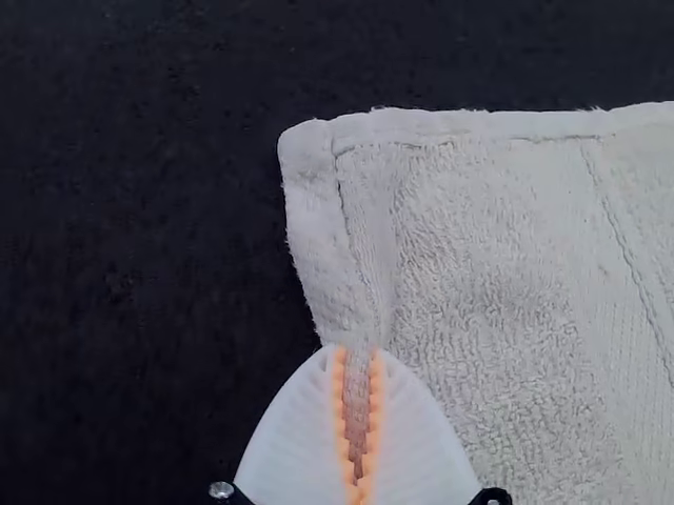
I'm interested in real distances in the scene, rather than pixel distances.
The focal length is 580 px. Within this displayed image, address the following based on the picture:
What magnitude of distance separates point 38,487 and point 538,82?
171 mm

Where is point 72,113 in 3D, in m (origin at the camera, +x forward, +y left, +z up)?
(0.144, 0.085, 0.044)

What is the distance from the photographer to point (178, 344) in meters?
0.116

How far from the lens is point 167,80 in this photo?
0.492 ft

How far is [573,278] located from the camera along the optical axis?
0.129 meters

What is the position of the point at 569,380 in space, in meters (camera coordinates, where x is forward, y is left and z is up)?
(0.119, -0.045, -0.026)

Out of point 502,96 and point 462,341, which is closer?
point 462,341

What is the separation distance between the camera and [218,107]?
0.478ft

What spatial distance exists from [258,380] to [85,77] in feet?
0.360

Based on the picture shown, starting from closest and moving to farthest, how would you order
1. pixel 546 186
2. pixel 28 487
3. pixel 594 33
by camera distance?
pixel 28 487
pixel 546 186
pixel 594 33

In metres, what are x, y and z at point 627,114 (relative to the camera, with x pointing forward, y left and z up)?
(0.155, -0.080, 0.045)

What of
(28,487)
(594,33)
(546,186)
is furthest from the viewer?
(594,33)

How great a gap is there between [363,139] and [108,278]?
69 millimetres

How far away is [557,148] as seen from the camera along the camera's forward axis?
14.4cm

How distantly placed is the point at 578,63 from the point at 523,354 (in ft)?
0.326

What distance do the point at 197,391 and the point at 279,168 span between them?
0.057 meters

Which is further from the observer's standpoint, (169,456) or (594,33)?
(594,33)

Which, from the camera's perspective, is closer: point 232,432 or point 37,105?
point 232,432

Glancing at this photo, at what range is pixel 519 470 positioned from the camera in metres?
0.110

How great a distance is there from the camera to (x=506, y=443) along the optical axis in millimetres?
113

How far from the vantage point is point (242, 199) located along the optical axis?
0.436 feet

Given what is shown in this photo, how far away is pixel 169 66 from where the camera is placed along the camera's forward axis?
15.3 cm

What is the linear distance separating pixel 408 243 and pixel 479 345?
27 millimetres
